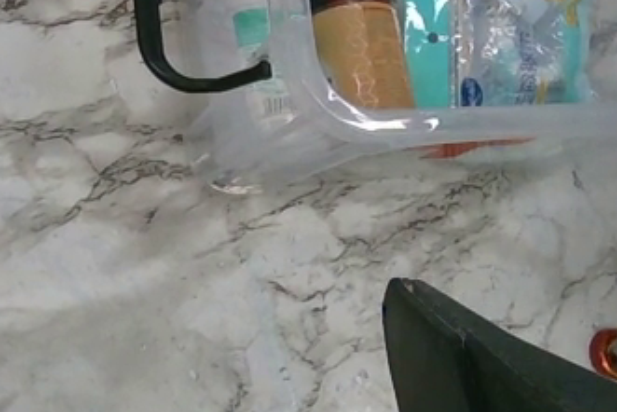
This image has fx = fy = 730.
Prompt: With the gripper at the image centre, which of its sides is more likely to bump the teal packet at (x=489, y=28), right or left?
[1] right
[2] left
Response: 1

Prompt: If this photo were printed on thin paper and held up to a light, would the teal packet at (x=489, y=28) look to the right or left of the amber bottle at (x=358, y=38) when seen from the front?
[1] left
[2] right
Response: 2

